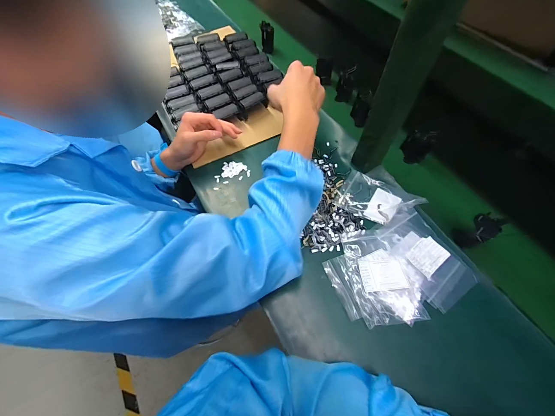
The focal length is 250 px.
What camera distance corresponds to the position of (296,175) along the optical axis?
0.323m

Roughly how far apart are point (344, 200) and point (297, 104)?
203 mm

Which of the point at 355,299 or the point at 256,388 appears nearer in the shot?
the point at 256,388

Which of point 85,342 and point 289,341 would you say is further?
point 85,342

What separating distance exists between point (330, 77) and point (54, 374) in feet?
4.901

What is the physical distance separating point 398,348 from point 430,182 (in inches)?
13.54

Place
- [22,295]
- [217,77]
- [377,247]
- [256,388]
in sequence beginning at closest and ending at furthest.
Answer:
[22,295], [256,388], [377,247], [217,77]

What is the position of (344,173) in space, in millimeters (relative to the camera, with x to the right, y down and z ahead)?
(141, -74, 532)

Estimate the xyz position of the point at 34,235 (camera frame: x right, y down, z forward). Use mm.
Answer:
(-190, 22, 198)

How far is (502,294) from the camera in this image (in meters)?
0.391

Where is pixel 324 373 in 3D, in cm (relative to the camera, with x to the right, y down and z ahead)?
(5.6, 19.6, 29.8)

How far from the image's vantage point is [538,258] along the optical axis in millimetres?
424

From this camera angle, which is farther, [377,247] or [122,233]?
[377,247]

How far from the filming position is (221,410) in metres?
0.234

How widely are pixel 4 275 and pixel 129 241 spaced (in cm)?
8.7

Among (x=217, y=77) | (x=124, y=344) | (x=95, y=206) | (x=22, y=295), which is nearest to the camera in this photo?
(x=22, y=295)

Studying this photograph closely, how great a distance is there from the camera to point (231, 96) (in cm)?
60.9

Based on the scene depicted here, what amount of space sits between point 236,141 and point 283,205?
298 millimetres

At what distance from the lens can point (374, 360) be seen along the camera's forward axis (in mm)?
372

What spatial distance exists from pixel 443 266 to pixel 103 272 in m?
0.475

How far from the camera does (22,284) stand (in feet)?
0.656

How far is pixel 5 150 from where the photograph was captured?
0.240m

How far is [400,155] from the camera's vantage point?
0.569m
